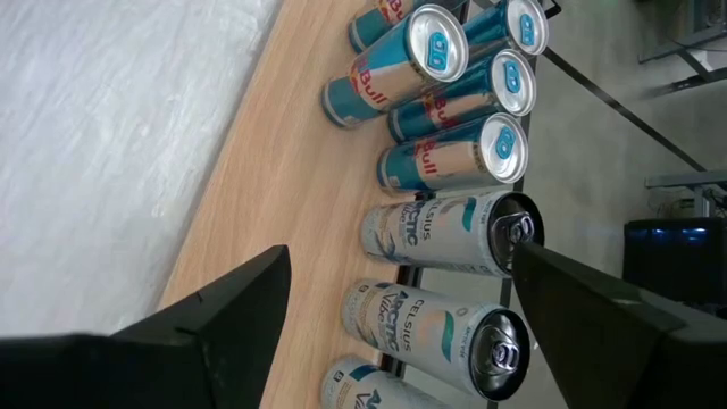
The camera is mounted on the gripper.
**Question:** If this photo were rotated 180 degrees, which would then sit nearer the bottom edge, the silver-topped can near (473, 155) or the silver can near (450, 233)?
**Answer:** The silver-topped can

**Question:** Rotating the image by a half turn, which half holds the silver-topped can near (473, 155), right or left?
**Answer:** Left

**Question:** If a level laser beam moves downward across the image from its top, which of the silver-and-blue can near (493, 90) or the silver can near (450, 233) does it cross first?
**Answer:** The silver-and-blue can

